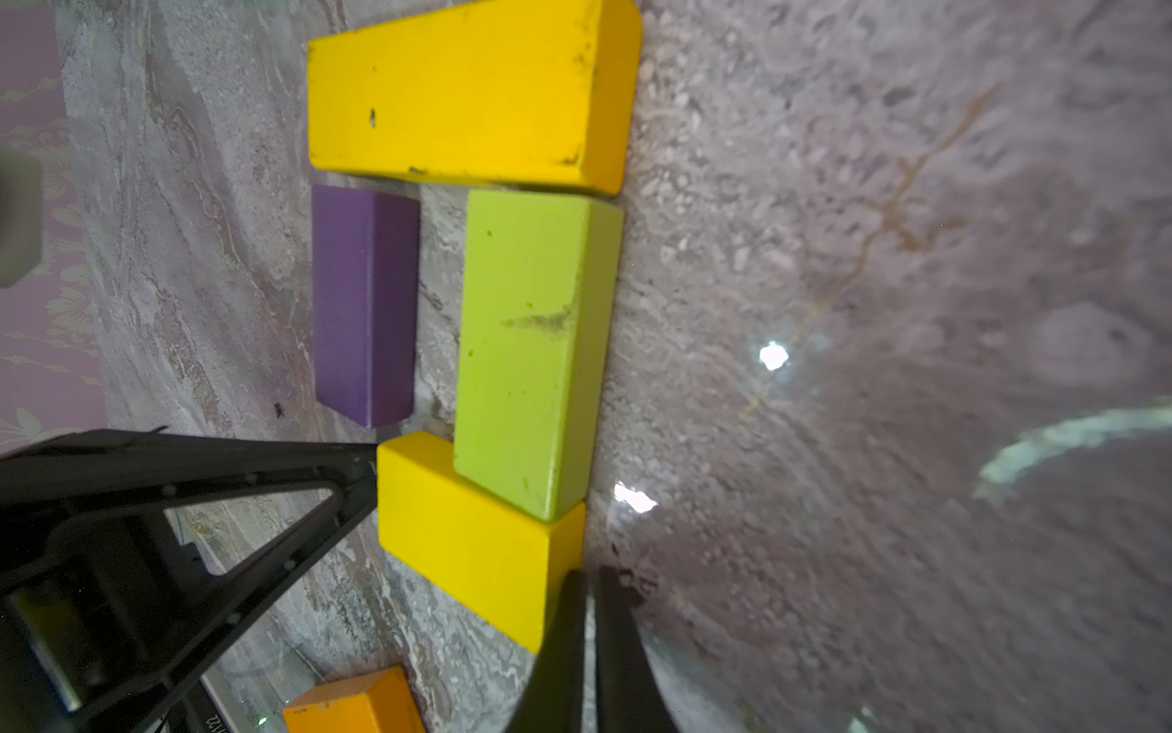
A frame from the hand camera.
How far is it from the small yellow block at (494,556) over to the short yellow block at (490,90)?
Approx. 0.091 m
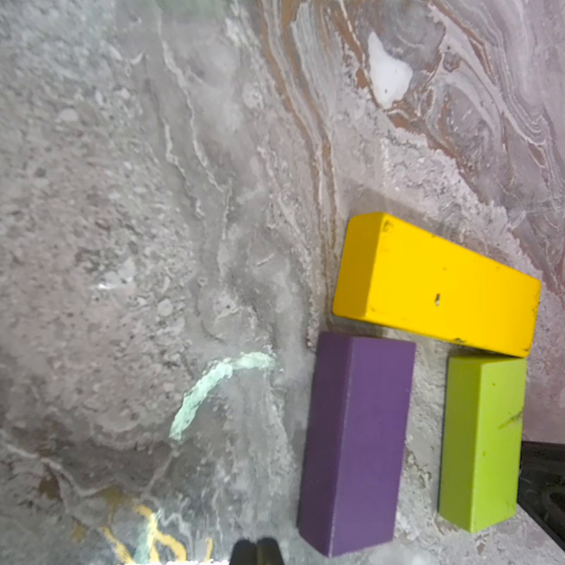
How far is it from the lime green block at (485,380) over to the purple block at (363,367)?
Approx. 0.061 m
